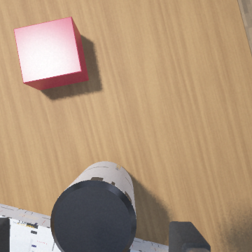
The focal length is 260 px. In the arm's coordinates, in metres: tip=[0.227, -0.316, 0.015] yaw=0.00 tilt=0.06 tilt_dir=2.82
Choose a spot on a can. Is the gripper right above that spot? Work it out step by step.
Can: at (96, 211)
Where the gripper would land: (105, 190)
Gap right in the image ≈ -0.007 m
Gap up in the image ≈ -0.016 m
Image right, in the arm's axes = (cos(yaw), sin(yaw)) = (cos(0.00), sin(0.00)) = (1.000, 0.000)
Image up, in the arm's axes = (-sin(yaw), cos(yaw)) = (0.000, 1.000)
Move = gap right * image right + gap up * image up = -0.007 * (1.000, 0.000) + (-0.016) * (0.000, 1.000) = (-0.007, -0.016) m
New position = tip + move = (0.227, -0.316) + (-0.007, -0.016) = (0.220, -0.332) m
Length of the move = sqrt((-0.007)^2 + (-0.016)^2) = 0.017 m
Lined up (within 0.02 m)? 0.017 < 0.02, so yes
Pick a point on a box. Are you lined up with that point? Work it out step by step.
Box: at (51, 54)
Where the gripper would land: (105, 190)
Gap right in the image ≈ -0.064 m
Gap up in the image ≈ 0.121 m
Image right, in the arm's axes = (cos(yaw), sin(yaw)) = (cos(0.00), sin(0.00)) = (1.000, 0.000)
Image up, in the arm's axes = (-sin(yaw), cos(yaw)) = (0.000, 1.000)
Move = gap right * image right + gap up * image up = -0.064 * (1.000, 0.000) + 0.121 * (0.000, 1.000) = (-0.064, 0.121) m
New position = tip + move = (0.227, -0.316) + (-0.064, 0.121) = (0.163, -0.195) m
Length of the move = sqrt((-0.064)^2 + 0.121^2) = 0.137 m
Lined up (within 0.02 m)? 0.137 >= 0.02, so no
